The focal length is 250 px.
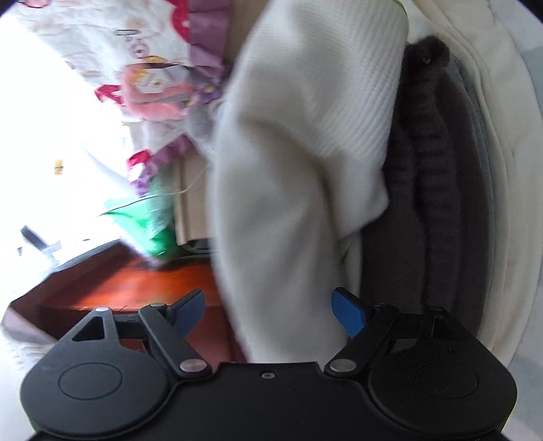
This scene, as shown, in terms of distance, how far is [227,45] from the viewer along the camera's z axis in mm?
290

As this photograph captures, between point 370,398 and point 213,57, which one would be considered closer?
point 370,398

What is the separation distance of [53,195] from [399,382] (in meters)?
1.125

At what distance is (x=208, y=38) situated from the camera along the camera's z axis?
0.252 meters

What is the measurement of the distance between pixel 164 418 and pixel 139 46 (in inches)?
15.53

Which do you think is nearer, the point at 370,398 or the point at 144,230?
the point at 370,398

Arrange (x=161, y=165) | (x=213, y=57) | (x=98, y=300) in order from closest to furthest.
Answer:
(x=213, y=57), (x=98, y=300), (x=161, y=165)

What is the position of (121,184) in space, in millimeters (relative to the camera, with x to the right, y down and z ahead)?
(-480, -161, 723)

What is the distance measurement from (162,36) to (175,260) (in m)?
0.527

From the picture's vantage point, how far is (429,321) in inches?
2.82

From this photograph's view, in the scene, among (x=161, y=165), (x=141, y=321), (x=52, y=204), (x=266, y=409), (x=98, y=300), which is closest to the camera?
(x=266, y=409)

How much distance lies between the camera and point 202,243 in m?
0.641

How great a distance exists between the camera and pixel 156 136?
492mm

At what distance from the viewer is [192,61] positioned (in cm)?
29.5

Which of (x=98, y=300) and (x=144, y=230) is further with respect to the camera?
(x=144, y=230)

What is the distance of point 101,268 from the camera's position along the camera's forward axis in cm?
56.2

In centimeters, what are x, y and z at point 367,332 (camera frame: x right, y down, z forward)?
(3.2, 3.1, 7.1)

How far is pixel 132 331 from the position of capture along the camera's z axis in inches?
2.92

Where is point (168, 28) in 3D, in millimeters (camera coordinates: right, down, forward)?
(-122, -254, 216)

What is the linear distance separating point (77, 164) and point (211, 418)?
105.6 centimetres

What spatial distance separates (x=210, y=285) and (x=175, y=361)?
454mm

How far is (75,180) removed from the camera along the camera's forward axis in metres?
0.756

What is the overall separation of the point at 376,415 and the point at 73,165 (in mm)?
1095
